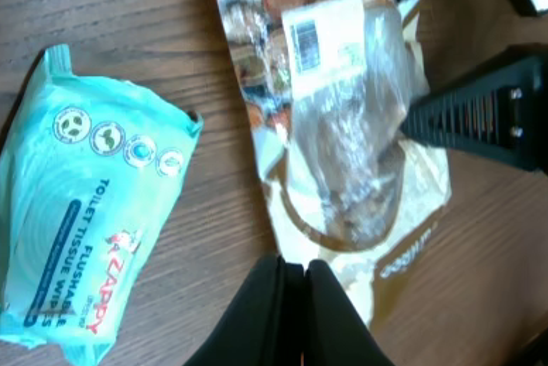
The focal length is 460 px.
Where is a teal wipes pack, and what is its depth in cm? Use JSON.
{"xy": [102, 139], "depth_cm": 18.6}
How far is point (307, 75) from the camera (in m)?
0.226
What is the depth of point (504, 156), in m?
0.252
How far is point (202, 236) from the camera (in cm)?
24.4
